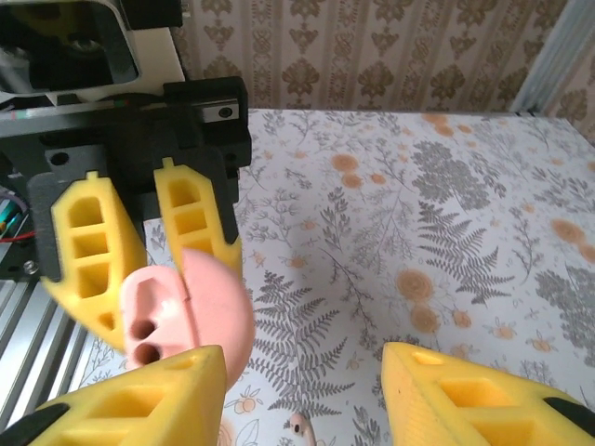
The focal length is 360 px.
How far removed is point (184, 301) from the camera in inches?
4.57

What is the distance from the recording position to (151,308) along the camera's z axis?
0.118 m

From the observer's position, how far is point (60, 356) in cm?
32.9

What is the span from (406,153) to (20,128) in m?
0.510

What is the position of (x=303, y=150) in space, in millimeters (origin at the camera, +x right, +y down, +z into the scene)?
(5, -108, 549)

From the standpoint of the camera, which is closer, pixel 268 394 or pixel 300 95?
pixel 268 394

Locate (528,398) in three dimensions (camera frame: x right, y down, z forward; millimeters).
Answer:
(40, 31, 63)

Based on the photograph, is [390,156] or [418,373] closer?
[418,373]

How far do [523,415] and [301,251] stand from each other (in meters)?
0.363

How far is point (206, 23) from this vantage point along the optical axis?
58.8cm

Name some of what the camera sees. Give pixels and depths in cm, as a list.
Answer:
- earbud (297, 427): 29.2 cm

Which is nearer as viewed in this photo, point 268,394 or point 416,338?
point 268,394

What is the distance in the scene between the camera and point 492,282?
1.328 ft

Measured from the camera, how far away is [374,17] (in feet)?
1.968

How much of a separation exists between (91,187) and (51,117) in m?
0.033

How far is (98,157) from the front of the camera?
0.427 feet

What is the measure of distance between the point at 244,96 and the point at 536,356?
368mm

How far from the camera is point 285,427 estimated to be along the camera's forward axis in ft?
0.968
